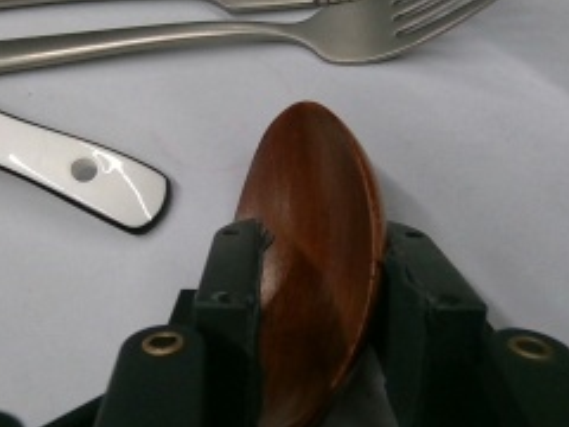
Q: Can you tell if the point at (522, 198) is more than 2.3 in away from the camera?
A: Yes.
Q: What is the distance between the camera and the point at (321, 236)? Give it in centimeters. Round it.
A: Around 8 cm.
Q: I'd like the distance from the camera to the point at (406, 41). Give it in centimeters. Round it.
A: Around 14 cm.
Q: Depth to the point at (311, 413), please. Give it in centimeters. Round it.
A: Around 8 cm.
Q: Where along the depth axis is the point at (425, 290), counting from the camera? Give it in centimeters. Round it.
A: Around 7 cm.
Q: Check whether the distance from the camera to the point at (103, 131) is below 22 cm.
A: Yes.
